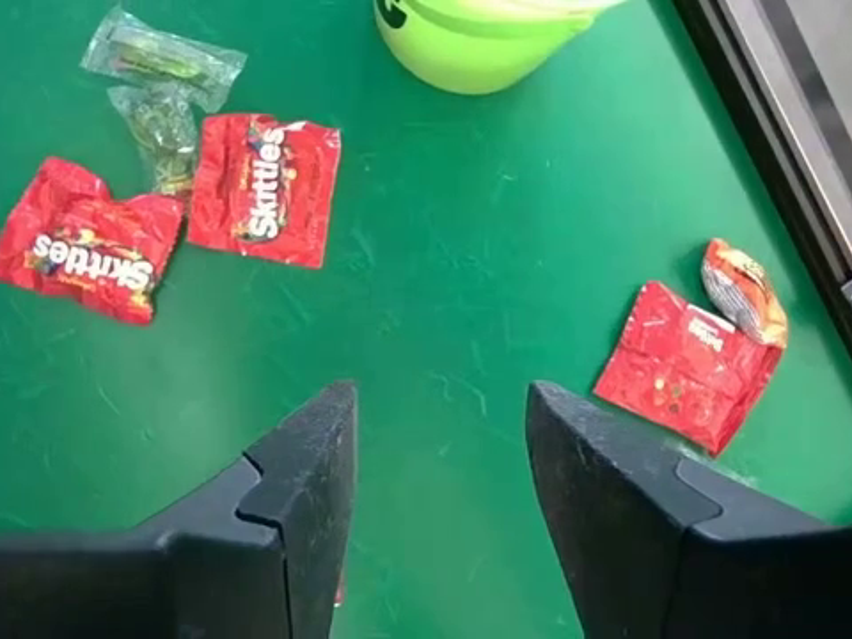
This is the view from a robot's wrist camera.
Question: alignment move for the lime green basket at (469, 43), in m? Round it. Return JSON. Use signs: + is right and up.
Answer: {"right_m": 0.02, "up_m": 0.08}

Question: What's the spacing between the jaw tips and the red pack at (82, 247), in m? Round it. Return JSON.
Answer: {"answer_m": 0.25}

Question: what depth is the lime green basket at (469, 43) at
Use m. Round it. Return JSON.
Answer: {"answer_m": 0.27}

